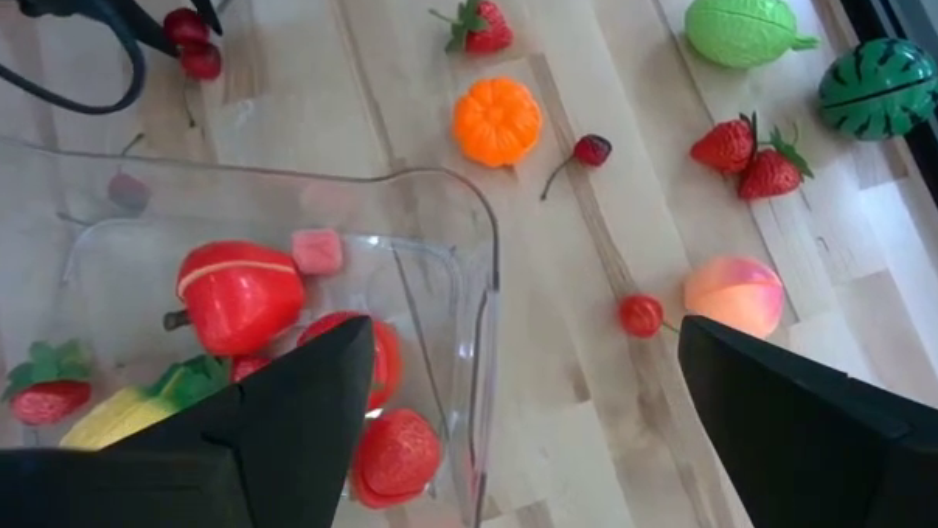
If this image were rotated 180 degrees, on which side of the red cherry at pixel (187,30) would the light green fruit at pixel (741,34) be, right or left?
A: left
B: right
=> A
After a pan to centre the light green fruit at pixel (741,34) that goes twice as far as needed, on which side of centre does the light green fruit at pixel (741,34) end up, left or right?
A: right
B: left
=> B
Tapping the red cherry at pixel (187,30) on its right edge sends it which way, away from the centre or toward the centre of the image?
A: toward the centre
B: away from the centre
=> B
